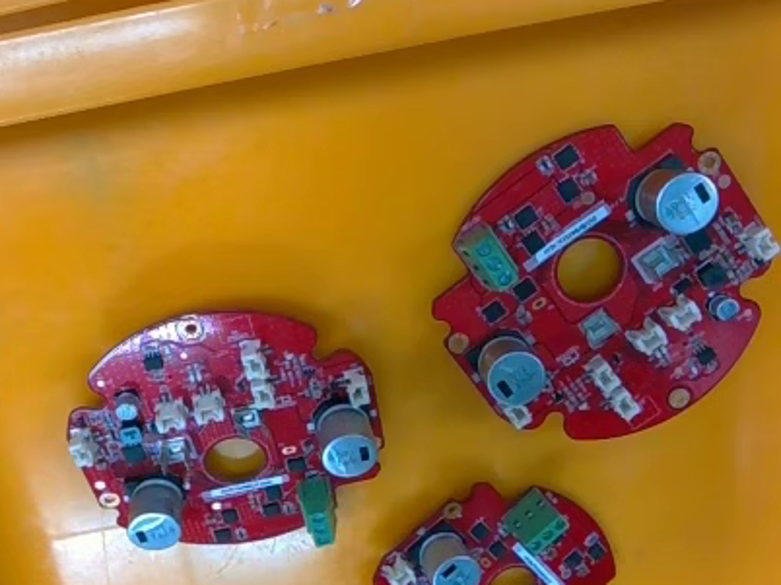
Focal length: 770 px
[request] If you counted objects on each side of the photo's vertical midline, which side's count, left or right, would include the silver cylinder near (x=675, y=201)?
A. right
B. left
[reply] A
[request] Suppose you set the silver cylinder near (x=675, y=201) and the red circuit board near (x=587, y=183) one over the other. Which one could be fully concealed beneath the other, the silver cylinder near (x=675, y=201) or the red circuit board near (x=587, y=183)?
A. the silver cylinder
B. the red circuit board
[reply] A
